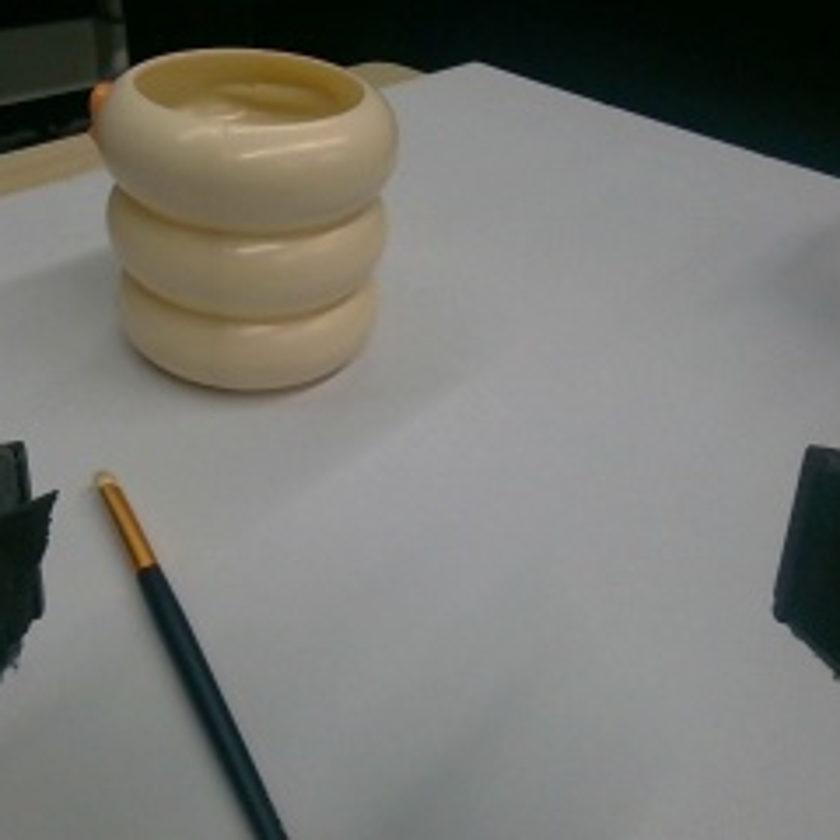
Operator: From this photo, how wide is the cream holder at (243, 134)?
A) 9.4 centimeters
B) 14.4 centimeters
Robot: A) 9.4 centimeters
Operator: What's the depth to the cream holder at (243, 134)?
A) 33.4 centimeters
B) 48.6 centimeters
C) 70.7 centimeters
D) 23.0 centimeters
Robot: D) 23.0 centimeters
